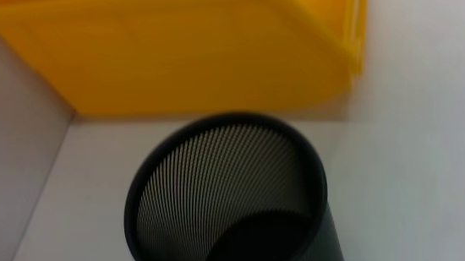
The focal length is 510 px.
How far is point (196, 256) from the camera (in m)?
0.302
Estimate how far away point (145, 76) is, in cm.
34.9
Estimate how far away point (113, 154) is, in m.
0.386
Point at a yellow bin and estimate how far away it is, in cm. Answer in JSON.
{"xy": [190, 20], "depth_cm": 29.6}
